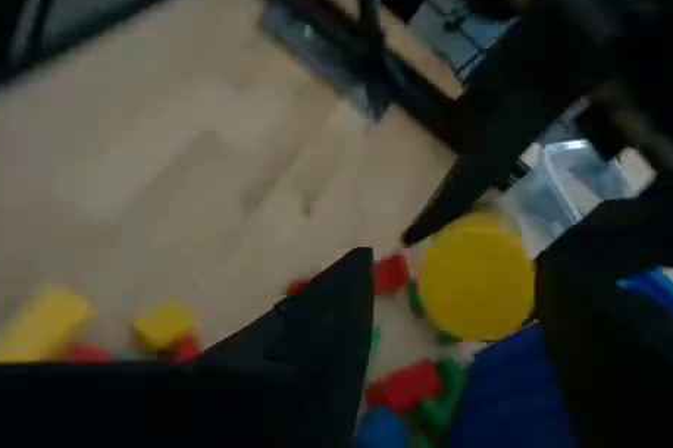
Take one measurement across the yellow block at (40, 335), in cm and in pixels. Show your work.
Actual span: about 3.4 cm
Opposite edges: (17, 315), (60, 353)
Span in pixels = sqrt((60 - 17)^2 + (353 - 315)^2) = 57 px
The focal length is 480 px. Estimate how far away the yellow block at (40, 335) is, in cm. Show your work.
Depth = focal length * actual span / span in pixels = 480 * 3.4 / 57 = 28.6 cm
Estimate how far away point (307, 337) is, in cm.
6.6
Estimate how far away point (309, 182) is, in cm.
49.5
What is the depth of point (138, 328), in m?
0.326
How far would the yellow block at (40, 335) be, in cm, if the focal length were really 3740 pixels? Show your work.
Depth = focal length * actual span / span in pixels = 3740 * 3.4 / 57 = 223.1 cm
